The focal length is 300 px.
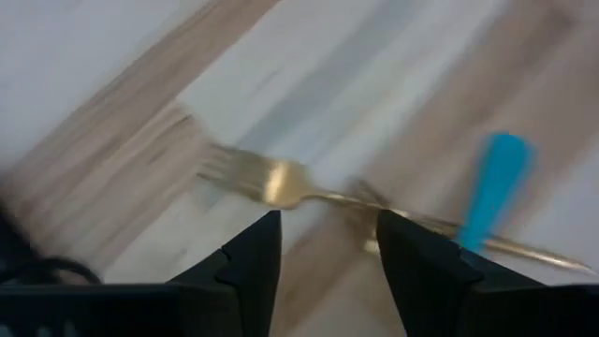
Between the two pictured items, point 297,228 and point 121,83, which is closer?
point 297,228

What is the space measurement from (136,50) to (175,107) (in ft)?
0.151

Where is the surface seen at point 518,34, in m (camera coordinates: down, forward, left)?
(-0.078, 0.170, -0.122)

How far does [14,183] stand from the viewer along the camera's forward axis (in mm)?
166

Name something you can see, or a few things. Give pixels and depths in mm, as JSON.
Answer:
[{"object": "turquoise handle", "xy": [491, 188], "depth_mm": 149}, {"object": "gold fork", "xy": [282, 183], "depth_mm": 159}]

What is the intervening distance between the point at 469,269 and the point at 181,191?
0.459 feet

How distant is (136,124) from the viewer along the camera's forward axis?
0.170 meters

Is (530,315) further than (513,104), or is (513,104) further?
(513,104)

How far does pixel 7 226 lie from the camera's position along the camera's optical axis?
0.519ft

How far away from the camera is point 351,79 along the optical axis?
16.9 centimetres

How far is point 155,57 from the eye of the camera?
17.8cm

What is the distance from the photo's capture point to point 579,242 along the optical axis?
5.78 inches

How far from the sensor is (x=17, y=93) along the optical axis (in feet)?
0.581

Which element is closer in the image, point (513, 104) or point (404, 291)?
point (404, 291)

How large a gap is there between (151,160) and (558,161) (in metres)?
0.215

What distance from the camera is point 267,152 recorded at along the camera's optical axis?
0.163 metres

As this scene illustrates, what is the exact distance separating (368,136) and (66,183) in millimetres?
167

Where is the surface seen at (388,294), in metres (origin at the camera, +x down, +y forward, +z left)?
(0.060, 0.146, -0.042)
